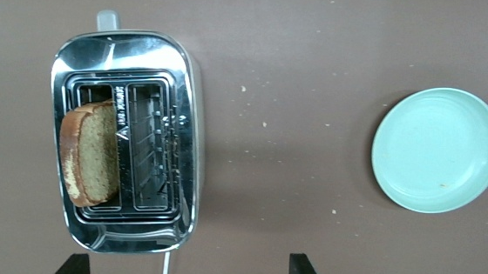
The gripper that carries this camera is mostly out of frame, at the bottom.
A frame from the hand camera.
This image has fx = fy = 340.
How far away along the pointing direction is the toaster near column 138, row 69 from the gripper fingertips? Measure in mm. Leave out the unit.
195
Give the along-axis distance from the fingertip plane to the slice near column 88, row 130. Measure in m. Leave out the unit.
0.178
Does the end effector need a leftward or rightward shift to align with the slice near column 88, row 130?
left
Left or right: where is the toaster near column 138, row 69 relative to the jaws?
left
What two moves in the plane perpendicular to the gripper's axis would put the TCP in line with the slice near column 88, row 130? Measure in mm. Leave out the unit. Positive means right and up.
(-114, 50)
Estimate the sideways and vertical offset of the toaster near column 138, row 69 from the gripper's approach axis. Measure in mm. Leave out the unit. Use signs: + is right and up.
(-66, 112)
